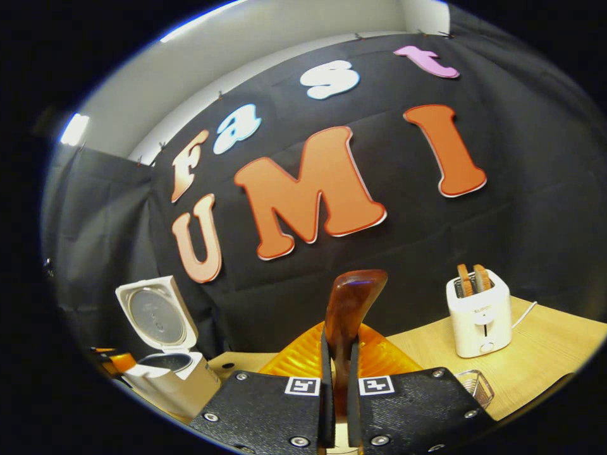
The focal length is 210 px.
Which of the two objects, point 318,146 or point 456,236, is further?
point 318,146

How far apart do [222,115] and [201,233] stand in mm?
564

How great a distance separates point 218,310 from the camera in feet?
1.986

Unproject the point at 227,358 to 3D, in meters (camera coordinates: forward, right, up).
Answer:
(0.575, -0.319, -0.551)

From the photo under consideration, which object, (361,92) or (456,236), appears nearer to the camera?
(456,236)

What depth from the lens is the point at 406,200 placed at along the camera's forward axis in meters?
0.413

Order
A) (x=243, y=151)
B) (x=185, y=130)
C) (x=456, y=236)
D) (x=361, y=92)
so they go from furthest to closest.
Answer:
(x=185, y=130) > (x=243, y=151) > (x=361, y=92) > (x=456, y=236)

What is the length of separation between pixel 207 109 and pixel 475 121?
1093 millimetres

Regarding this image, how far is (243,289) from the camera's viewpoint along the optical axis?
559 mm

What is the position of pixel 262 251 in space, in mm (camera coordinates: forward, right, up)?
(524, -109, -70)

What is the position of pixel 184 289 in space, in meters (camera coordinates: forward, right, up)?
(0.665, -0.483, -0.267)

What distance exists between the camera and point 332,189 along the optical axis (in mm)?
458

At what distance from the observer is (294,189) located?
1.598 ft

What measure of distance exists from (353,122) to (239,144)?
36.8cm

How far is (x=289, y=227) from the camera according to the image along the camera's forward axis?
49.6cm

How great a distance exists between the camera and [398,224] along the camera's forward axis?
421 millimetres

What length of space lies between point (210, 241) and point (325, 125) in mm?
506

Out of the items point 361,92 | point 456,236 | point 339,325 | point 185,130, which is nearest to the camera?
point 339,325

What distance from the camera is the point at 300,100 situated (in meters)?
0.530

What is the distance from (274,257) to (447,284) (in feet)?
1.462

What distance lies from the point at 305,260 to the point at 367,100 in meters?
0.526

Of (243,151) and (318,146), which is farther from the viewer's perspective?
(243,151)

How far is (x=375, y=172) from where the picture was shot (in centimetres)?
43.1
